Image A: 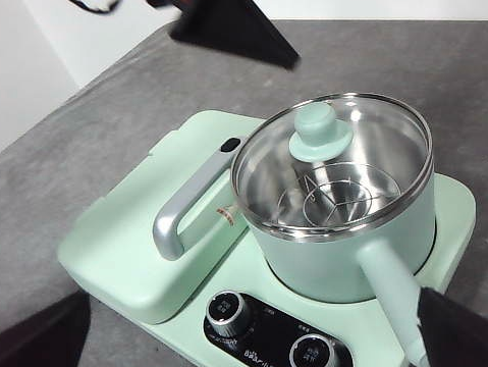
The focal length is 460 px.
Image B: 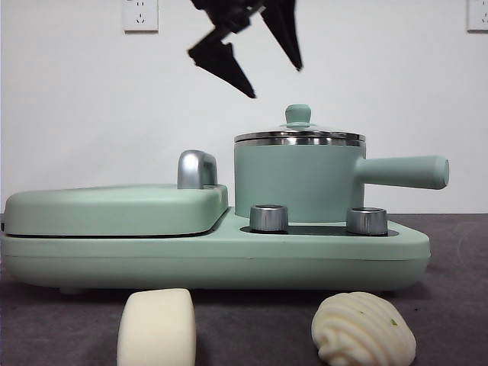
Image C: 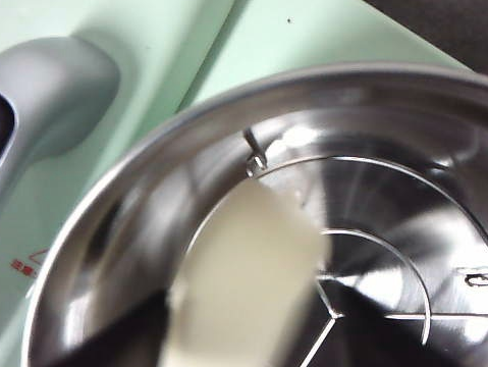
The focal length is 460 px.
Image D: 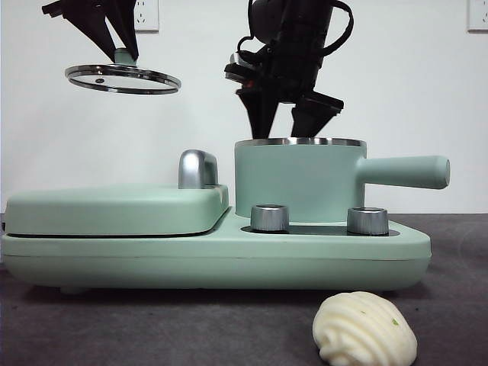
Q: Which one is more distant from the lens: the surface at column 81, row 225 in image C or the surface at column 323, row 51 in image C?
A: the surface at column 323, row 51 in image C
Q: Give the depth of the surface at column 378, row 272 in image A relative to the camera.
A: 302 mm
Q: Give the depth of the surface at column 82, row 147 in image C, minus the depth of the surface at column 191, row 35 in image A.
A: -169 mm
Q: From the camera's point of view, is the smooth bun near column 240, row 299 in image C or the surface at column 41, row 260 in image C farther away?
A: the surface at column 41, row 260 in image C
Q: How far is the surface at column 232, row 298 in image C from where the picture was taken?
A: 112 mm
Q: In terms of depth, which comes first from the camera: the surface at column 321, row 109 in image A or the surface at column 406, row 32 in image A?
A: the surface at column 321, row 109 in image A
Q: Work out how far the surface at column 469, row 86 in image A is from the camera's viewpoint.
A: 582 mm
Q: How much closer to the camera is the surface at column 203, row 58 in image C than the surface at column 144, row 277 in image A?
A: 256 mm
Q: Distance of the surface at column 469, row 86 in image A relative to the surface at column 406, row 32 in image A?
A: 182 mm
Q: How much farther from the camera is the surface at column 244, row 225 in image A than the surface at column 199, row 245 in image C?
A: 327 mm
